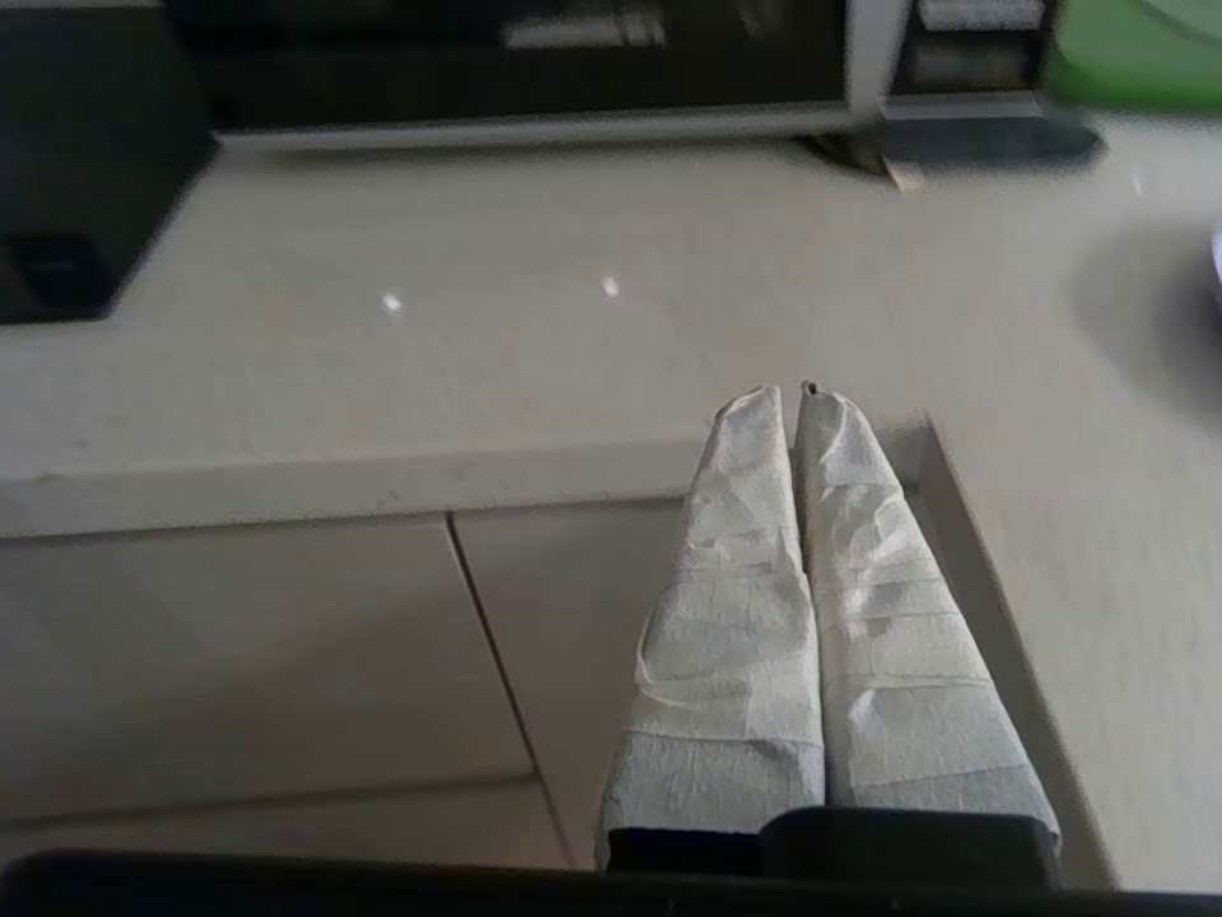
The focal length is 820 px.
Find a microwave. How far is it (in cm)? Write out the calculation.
Position in the image: (337, 74)
Edge pixels: (196, 73), (1035, 73)
Size in pixels = 1035 - 196 = 839 px
Actual size ≈ 47.6 cm
Distance = focal length × actual size / size in pixels = 820 × 47.6 / 839 = 46.5 cm
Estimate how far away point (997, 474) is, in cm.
33.9
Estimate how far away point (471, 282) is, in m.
0.428
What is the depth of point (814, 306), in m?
0.417
